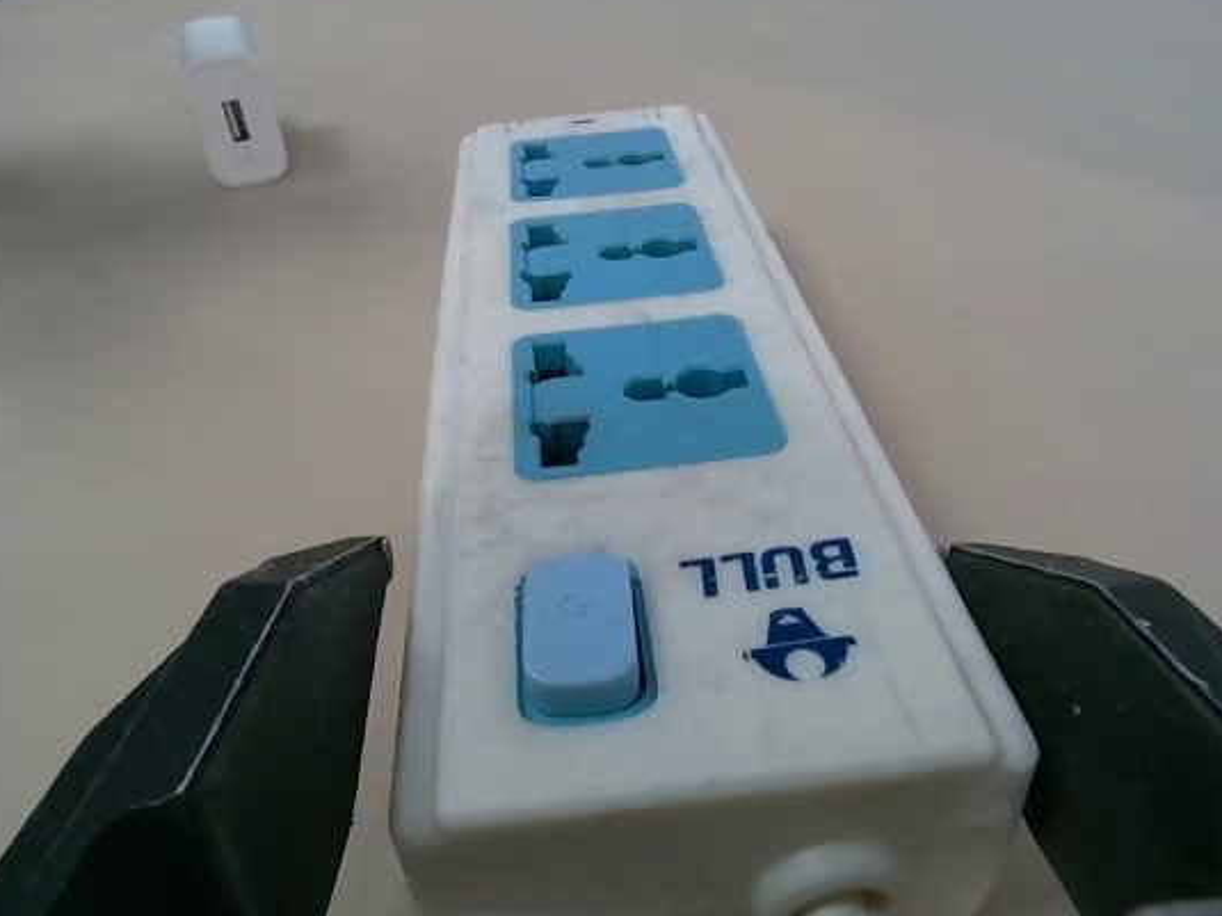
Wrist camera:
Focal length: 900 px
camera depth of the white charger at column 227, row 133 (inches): 9
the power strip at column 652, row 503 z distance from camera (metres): 0.10
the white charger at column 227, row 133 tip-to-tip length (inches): 2
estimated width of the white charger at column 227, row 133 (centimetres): 2
